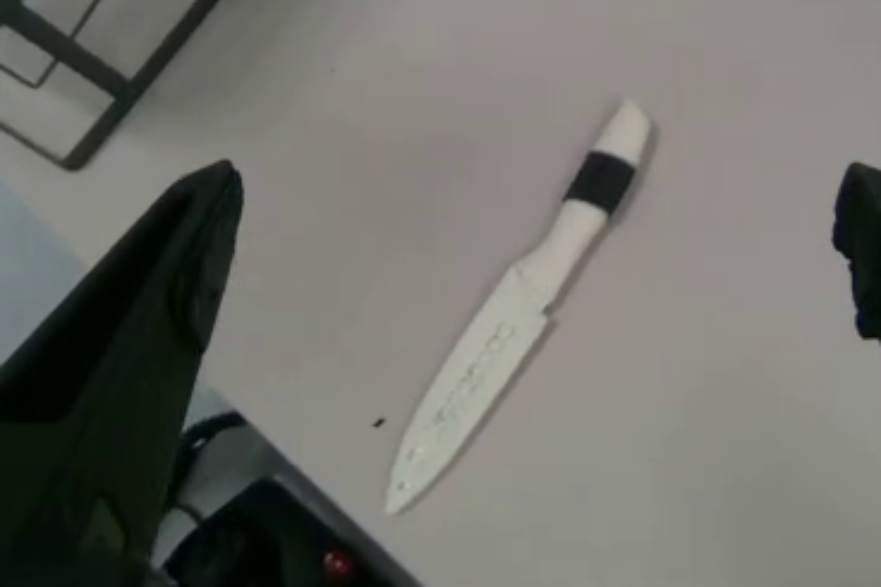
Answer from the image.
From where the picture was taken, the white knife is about 34 centimeters away.
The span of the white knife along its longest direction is 20 centimeters.
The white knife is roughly 3 centimeters across.
